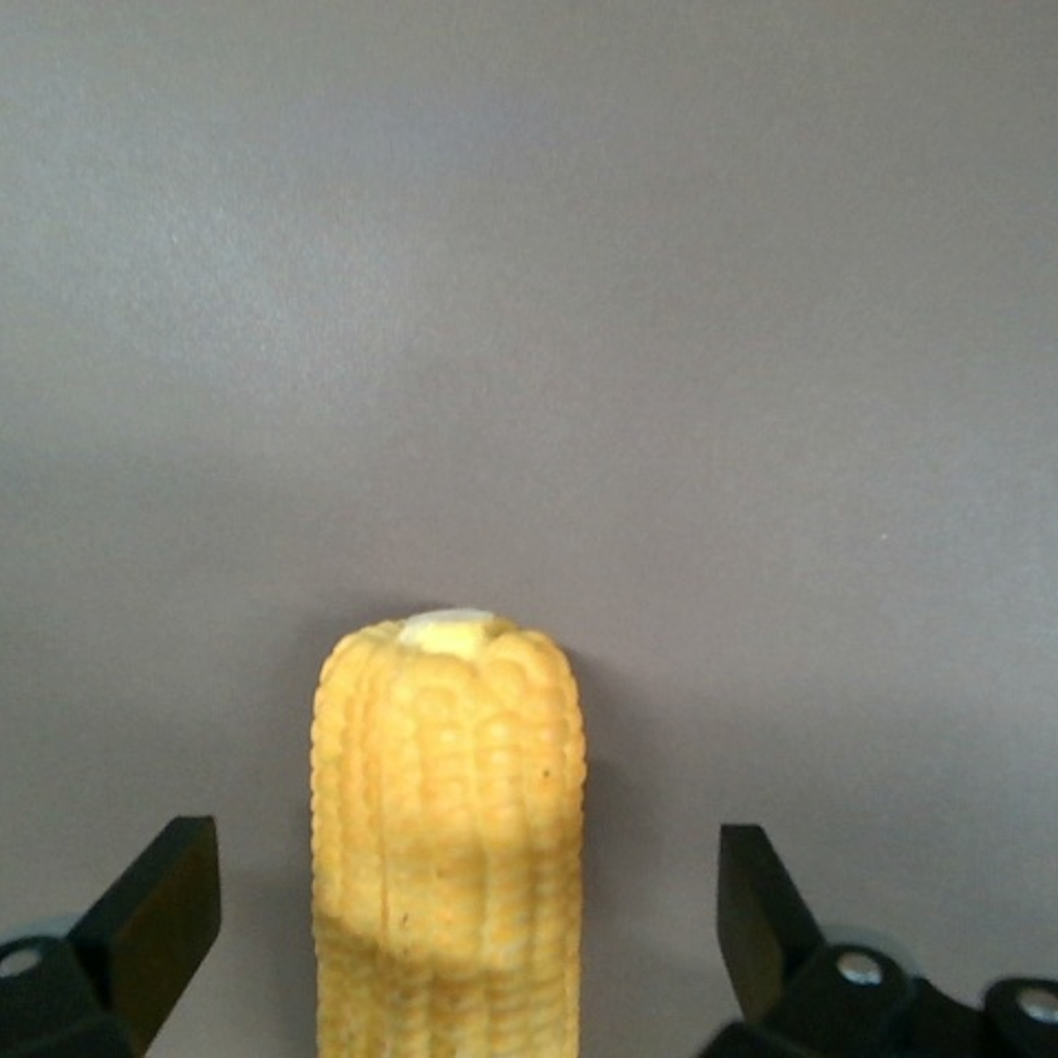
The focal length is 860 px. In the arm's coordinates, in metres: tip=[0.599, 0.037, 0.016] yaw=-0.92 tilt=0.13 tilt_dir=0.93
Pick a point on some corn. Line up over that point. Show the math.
Corn: pixel (446, 726)
Where the gripper would land: (476, 842)
Offset right in the image ~ -0.003 m
Offset up in the image ~ 0.027 m
Image right, in the arm's axes = (cos(yaw), sin(yaw)) = (cos(-0.92), sin(-0.92)) = (0.606, -0.796)
Image up, in the arm's axes = (-sin(yaw), cos(yaw)) = (0.796, 0.606)
Move = offset right * image right + offset up * image up = -0.003 * (0.606, -0.796) + 0.027 * (0.796, 0.606) = (0.020, 0.019) m
New position = tip + move = (0.599, 0.037) + (0.020, 0.019) = (0.619, 0.056) m
Length of the move = sqrt(0.020**2 + 0.019**2) = 0.028 m
Lined up already (within 0.02 m)? 0.028 >= 0.02, so no
